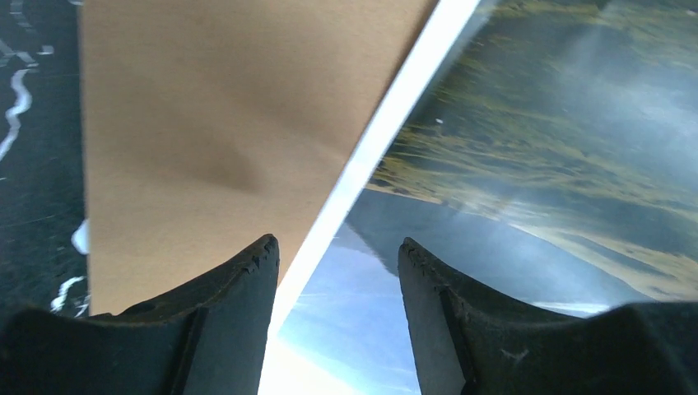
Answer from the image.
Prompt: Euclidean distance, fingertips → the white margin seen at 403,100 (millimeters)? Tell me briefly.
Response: 68 millimeters away.

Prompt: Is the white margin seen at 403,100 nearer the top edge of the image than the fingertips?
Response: Yes.

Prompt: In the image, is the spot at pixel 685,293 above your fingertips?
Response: No.

